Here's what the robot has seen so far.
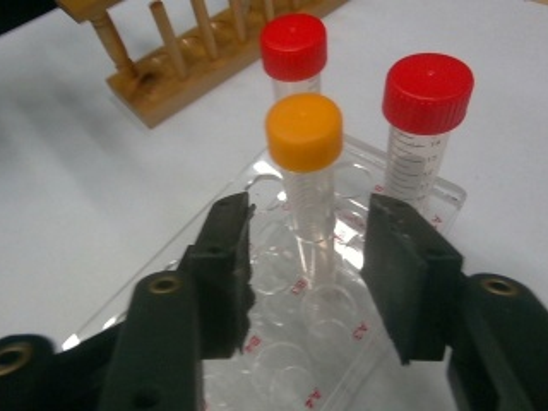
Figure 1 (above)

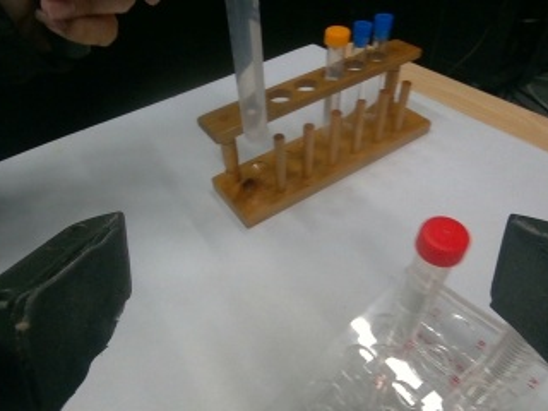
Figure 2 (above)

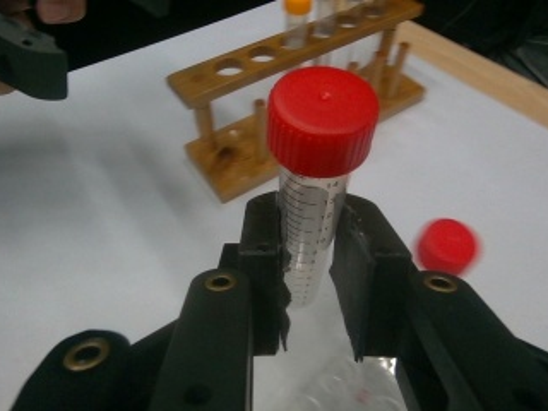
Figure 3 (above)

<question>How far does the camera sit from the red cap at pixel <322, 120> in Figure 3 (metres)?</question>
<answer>roughly 0.054 metres</answer>
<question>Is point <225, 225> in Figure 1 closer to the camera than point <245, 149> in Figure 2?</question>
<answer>yes</answer>
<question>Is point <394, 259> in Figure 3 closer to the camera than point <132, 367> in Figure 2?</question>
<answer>yes</answer>
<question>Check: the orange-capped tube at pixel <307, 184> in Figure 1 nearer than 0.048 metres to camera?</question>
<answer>no</answer>
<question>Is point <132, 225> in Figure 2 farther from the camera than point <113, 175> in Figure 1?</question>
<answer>yes</answer>
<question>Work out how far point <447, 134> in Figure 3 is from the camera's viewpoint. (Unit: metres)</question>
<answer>roughly 0.357 metres</answer>
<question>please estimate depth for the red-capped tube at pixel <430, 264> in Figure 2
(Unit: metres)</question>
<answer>roughly 0.162 metres</answer>
